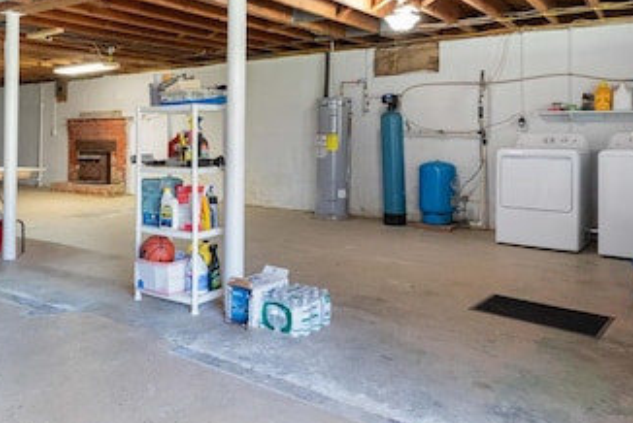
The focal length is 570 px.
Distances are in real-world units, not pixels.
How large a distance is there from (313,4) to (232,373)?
3924 mm

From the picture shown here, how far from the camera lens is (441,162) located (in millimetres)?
7597

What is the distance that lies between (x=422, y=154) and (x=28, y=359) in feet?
19.7

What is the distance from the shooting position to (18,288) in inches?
159

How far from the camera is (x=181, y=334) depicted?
333 cm

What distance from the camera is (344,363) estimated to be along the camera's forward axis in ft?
10.1

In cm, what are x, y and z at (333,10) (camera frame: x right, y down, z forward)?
(16, -209, 589)

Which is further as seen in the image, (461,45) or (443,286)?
(461,45)

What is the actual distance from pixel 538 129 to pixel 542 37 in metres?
1.05

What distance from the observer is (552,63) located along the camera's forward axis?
703 cm

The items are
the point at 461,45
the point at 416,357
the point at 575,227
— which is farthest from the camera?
the point at 461,45

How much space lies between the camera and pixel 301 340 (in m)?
3.37

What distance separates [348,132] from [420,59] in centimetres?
137

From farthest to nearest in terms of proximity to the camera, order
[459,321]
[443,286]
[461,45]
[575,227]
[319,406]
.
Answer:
1. [461,45]
2. [575,227]
3. [443,286]
4. [459,321]
5. [319,406]

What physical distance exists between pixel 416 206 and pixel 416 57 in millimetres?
1969

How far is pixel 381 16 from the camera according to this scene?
6.22m

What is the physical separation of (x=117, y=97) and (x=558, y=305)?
866 centimetres

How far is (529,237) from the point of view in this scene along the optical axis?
6452 millimetres

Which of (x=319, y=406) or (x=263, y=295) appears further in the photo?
(x=263, y=295)

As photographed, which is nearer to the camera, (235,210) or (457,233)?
(235,210)

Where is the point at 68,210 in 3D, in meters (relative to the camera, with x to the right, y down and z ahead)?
(-3.73, 0.01, 8.22)

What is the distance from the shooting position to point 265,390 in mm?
2700

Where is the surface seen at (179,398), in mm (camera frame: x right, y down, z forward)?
(-608, 807, 2553)
